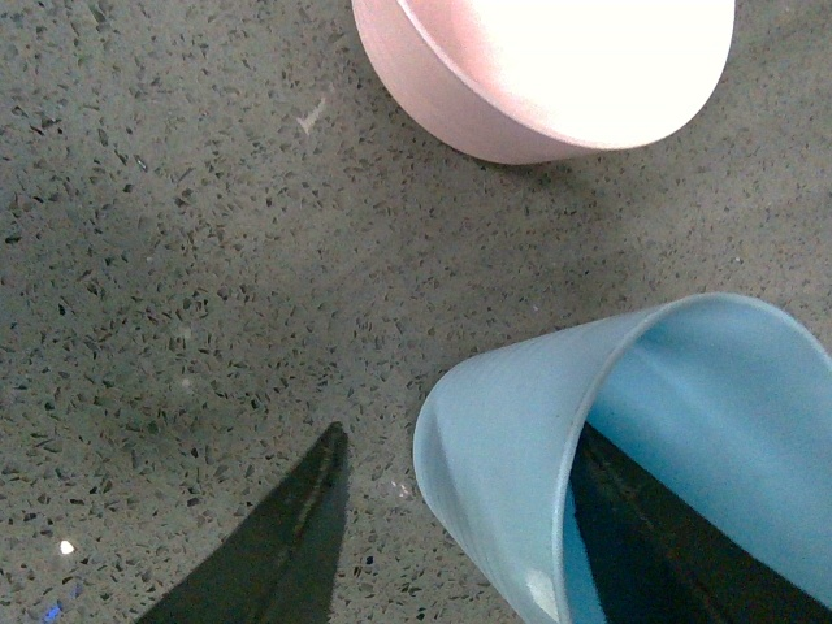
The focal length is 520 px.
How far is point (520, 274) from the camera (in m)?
0.172
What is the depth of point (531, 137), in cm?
12.9
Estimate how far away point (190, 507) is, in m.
0.127
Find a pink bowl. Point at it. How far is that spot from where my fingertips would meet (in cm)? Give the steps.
Where the fingertips would meet: pixel (457, 434), depth ≈ 10.0 cm
Pink bowl: pixel (546, 78), depth ≈ 17.9 cm
Ahead = object depth - fingertip depth = 17.9 - 10.0 = 7.9 cm
Right of the fingertips ≈ 3.7 cm
Down from the fingertips ≈ -10.6 cm
Distance = √(ahead² + right² + down²) = √(7.9² + 3.7² + (-10.6)²) = 13.7 cm
